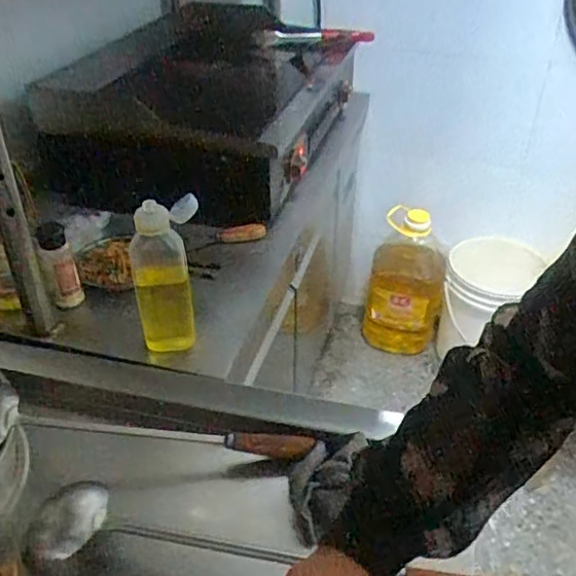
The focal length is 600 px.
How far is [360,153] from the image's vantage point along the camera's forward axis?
1.674 meters

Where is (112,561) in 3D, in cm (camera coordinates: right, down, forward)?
(-17.9, 27.9, 61.6)

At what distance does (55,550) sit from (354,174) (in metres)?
1.283

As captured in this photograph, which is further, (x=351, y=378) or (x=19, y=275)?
(x=351, y=378)

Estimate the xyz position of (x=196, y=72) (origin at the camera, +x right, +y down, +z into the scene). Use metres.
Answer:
(-0.219, -0.519, 1.452)

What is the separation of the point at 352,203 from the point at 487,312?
49.2 cm

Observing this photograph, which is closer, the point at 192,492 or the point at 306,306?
the point at 192,492

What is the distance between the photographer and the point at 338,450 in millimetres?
701

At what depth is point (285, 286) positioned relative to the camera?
1.115m

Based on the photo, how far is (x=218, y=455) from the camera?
0.730 metres

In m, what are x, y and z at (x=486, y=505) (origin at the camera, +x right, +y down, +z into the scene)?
(0.139, 0.152, 0.422)

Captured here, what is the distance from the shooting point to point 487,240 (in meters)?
1.772

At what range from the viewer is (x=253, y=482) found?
743 millimetres

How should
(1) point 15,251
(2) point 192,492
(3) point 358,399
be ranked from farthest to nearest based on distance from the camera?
(3) point 358,399
(1) point 15,251
(2) point 192,492

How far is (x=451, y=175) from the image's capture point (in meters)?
1.802

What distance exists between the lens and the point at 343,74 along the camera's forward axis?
139.1 centimetres

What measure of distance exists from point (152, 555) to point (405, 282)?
1.346 m

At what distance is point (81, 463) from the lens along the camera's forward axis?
69.6 centimetres

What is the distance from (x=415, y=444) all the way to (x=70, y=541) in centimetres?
41.2

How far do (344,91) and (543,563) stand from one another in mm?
1195

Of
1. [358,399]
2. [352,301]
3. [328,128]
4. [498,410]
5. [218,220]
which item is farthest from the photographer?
[352,301]

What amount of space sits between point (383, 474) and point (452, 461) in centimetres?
4.8

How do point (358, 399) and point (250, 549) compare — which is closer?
point (250, 549)
